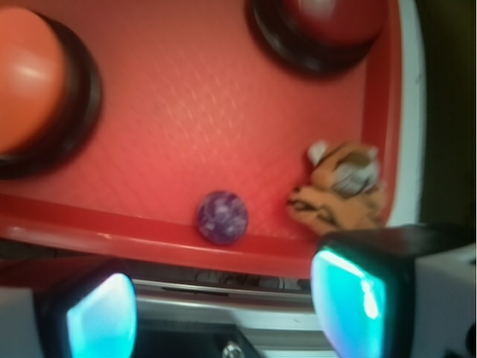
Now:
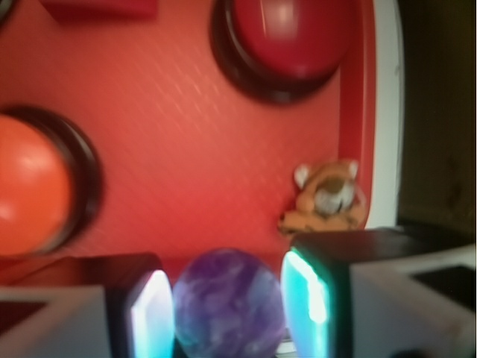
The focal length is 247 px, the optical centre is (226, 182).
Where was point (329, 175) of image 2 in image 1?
[352, 150]
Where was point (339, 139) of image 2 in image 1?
[361, 127]
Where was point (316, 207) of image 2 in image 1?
[335, 184]
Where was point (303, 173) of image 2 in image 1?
[321, 149]
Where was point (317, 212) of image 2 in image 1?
[336, 190]
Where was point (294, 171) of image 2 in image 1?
[310, 146]
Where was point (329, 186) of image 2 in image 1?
[353, 161]
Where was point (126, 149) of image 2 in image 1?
[135, 84]
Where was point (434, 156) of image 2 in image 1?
[451, 169]
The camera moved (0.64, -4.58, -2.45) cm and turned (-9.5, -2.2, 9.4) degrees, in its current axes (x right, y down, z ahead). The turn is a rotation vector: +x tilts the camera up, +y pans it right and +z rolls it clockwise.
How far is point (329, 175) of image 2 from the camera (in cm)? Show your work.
Same point in image 1: (352, 150)
Lens distortion: small
Without the rotation = (352, 150) rotated by (9.5, 2.2, -9.4) degrees = (359, 83)
Disparity in y = 83 − 175 = -92 px
Pixels from centre = 83 − 182 = -99 px
Depth = (focal length × move down − pixels from centre × move ahead) / disparity = (247 × (-4.58) − (-99) × (-2.45)) / (-92) = (-1131.26 − 242.55) / (-92) = -1373.81 / (-92) = 14.9 cm
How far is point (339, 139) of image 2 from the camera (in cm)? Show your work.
Same point in image 1: (361, 127)
Lens distortion: small
Without the rotation = (361, 127) rotated by (9.5, 2.2, -9.4) degrees = (367, 56)
Disparity in y = 56 − 139 = -83 px
Pixels from centre = 56 − 182 = -126 px
Depth = (focal length × move down − pixels from centre × move ahead) / disparity = (247 × (-4.58) − (-126) × (-2.45)) / (-83) = (-1131.26 − 308.7) / (-83) = -1439.96 / (-83) = 17.3 cm
